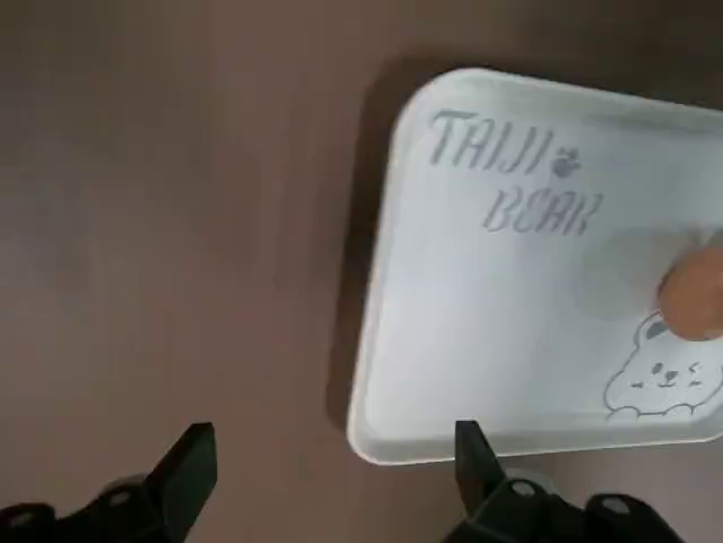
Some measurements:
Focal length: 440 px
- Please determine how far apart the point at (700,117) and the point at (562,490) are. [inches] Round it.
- about 11 inches
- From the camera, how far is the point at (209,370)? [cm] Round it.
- about 23 centimeters
